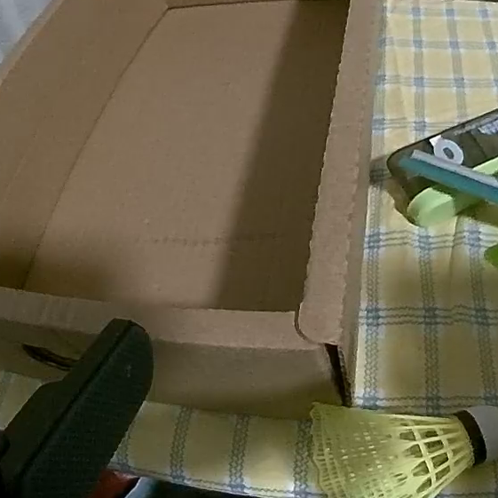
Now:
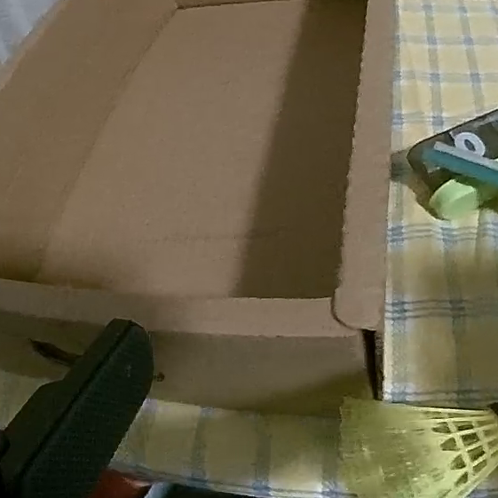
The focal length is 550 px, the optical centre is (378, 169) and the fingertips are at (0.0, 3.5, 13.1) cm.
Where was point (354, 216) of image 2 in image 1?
[321, 229]
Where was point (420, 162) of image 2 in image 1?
[399, 168]
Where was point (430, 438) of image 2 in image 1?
[396, 444]
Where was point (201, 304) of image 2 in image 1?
[180, 313]
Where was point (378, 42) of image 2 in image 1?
[358, 49]
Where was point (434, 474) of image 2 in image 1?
[397, 479]
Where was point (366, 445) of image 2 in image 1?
[334, 448]
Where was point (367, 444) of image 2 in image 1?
[335, 447]
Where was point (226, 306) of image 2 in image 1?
[201, 316]
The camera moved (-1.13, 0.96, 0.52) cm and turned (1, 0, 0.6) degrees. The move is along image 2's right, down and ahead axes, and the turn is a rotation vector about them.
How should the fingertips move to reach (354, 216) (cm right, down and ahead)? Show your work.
Same point in image 1: (321, 229)
Lens distortion: small
With the camera's turn undone = (321, 229) rotated by (-1, 0, -0.6) degrees = (322, 239)
Shift in x = 322 - 354 = -32 px
Pixels from centre = 322 - 378 = -56 px
Depth = (focal length * move right - pixels from centre * move ahead) / shift = (550 * (-1.13) - (-56) * 0.52) / (-32) = (-621.5 - (-29.12)) / (-32) = -592.38 / (-32) = 18.5 cm
Right of the camera = (x - centre x) * depth / focal length = (354 - 378) * 18.5 / 550 = -0.8 cm
Down from the camera = (y - centre y) * depth / focal length = (216 - 169) * 18.5 / 550 = 1.6 cm
From the fingertips = (right, down, depth) - fingertips = (-0.8, 1.6, 18.5) - (0.0, 3.5, 13.1) = (-0.8, -1.9, 5.4) cm
Would closing now pinch that exact spot? no
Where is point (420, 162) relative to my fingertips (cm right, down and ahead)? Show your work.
Same point in image 1: (399, 168)
Lens distortion: small
With the camera's turn undone = (399, 168) rotated by (-1, 0, -0.6) degrees = (399, 177)
Shift in x = 399 - 420 = -21 px
Pixels from centre = 399 - 378 = 21 px
Depth = (focal length * move right - pixels from centre * move ahead) / shift = (550 * (-1.13) - 21 * 0.52) / (-21) = (-621.5 - 10.92) / (-21) = -632.42 / (-21) = 30.1 cm
Right of the camera = (x - centre x) * depth / focal length = (420 - 378) * 30.1 / 550 = 2.3 cm
Down from the camera = (y - centre y) * depth / focal length = (162 - 169) * 30.1 / 550 = -0.4 cm
From the fingertips = (right, down, depth) - fingertips = (2.3, -0.4, 30.1) - (0.0, 3.5, 13.1) = (2.3, -3.9, 17.0) cm
Would closing now pinch that exact spot? no
